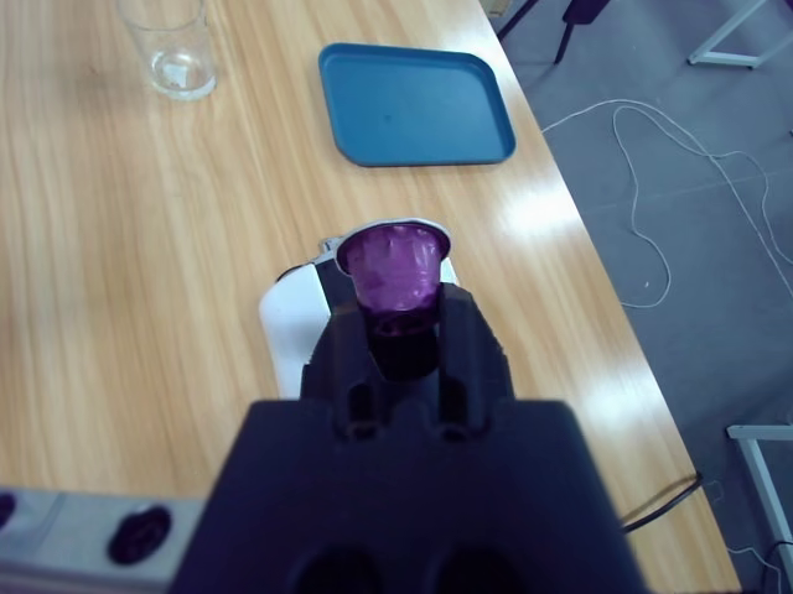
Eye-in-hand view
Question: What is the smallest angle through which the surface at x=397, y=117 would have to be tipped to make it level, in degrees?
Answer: 1°

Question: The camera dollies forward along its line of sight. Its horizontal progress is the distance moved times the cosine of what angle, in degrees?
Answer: 67°

